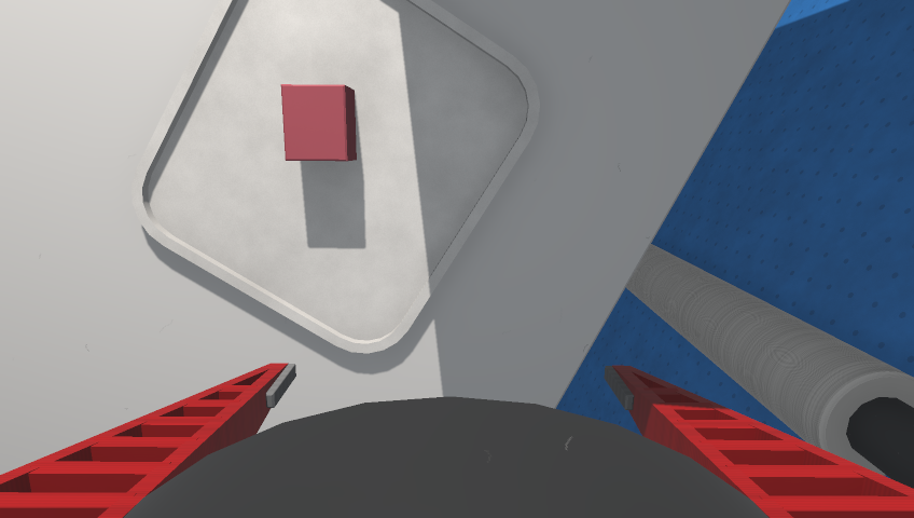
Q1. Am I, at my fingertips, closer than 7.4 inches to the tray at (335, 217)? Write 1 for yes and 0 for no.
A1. 0

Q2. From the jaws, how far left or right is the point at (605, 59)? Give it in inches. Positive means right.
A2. 4.2

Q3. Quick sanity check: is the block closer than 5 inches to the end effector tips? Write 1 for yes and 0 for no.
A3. 0

